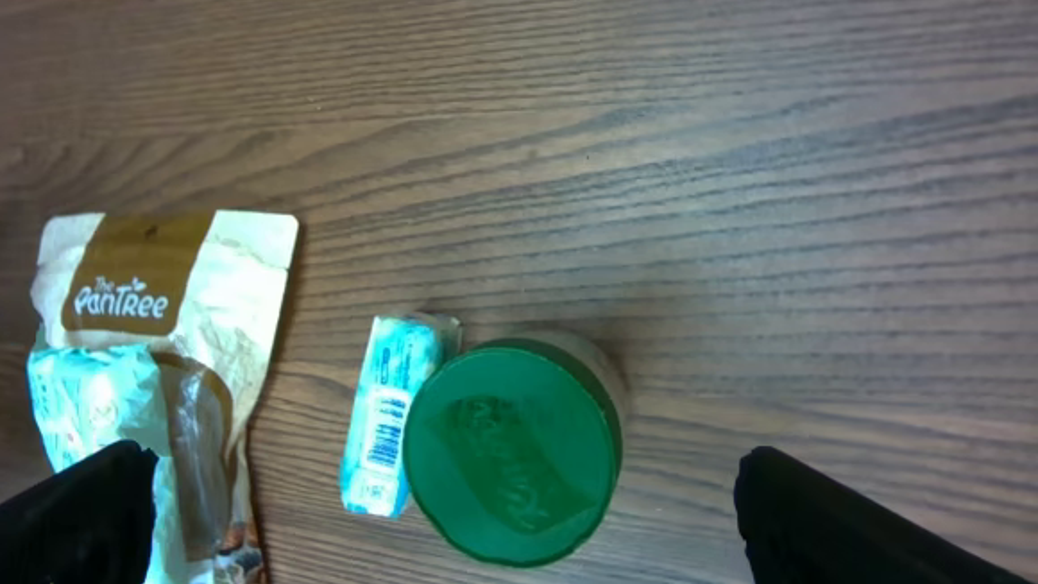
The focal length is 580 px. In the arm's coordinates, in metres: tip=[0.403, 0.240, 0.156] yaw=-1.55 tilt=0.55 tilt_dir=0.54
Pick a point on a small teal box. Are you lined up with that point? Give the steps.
Small teal box: at (391, 411)
Where the gripper would land: (539, 391)
Error right in the image: about -0.062 m
Error up in the image: about -0.018 m
Image right, in the arm's axes = (cos(yaw), sin(yaw)) = (cos(-1.55), sin(-1.55)) = (0.021, -1.000)
Image up, in the arm's axes = (-sin(yaw), cos(yaw)) = (1.000, 0.021)
Move = error right * image right + error up * image up = -0.062 * (0.021, -1.000) + (-0.018) * (1.000, 0.021) = (-0.019, 0.062) m
New position = tip + move = (0.403, 0.240) + (-0.019, 0.062) = (0.384, 0.302) m
Length of the move = sqrt((-0.019)^2 + 0.062^2) = 0.065 m
Lined up (within 0.02 m)? 0.065 >= 0.02, so no
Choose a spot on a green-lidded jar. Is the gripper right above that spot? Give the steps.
Green-lidded jar: at (509, 452)
Where the gripper would land: (539, 391)
Error right in the image: about -0.008 m
Error up in the image: about -0.019 m
Image right, in the arm's axes = (cos(yaw), sin(yaw)) = (cos(-1.55), sin(-1.55)) = (0.021, -1.000)
Image up, in the arm's axes = (-sin(yaw), cos(yaw)) = (1.000, 0.021)
Move = error right * image right + error up * image up = -0.008 * (0.021, -1.000) + (-0.019) * (1.000, 0.021) = (-0.019, 0.008) m
New position = tip + move = (0.403, 0.240) + (-0.019, 0.008) = (0.384, 0.248) m
Length of the move = sqrt((-0.019)^2 + 0.008^2) = 0.021 m
Lined up (within 0.02 m)? 0.021 >= 0.02, so no
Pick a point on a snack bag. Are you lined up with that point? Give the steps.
Snack bag: at (161, 328)
Where the gripper would land: (539, 391)
Error right in the image: about -0.180 m
Error up in the image: about 0.010 m
Image right, in the arm's axes = (cos(yaw), sin(yaw)) = (cos(-1.55), sin(-1.55)) = (0.021, -1.000)
Image up, in the arm's axes = (-sin(yaw), cos(yaw)) = (1.000, 0.021)
Move = error right * image right + error up * image up = -0.180 * (0.021, -1.000) + 0.010 * (1.000, 0.021) = (0.006, 0.180) m
New position = tip + move = (0.403, 0.240) + (0.006, 0.180) = (0.409, 0.420) m
Length of the move = sqrt(0.006^2 + 0.180^2) = 0.180 m
Lined up (within 0.02 m)? 0.180 >= 0.02, so no
